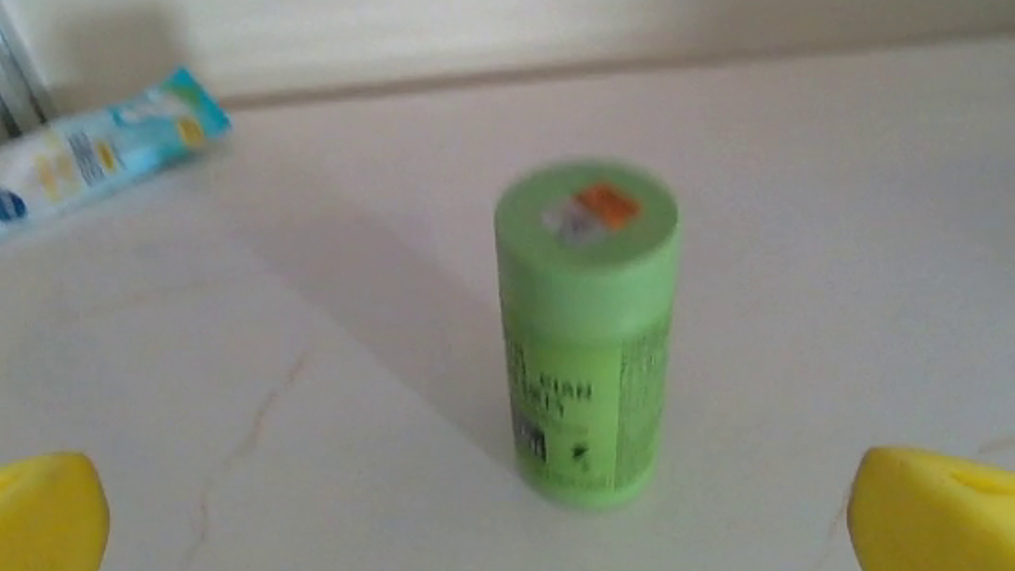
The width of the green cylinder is 4.4 cm.
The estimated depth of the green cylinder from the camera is 19.1 cm.
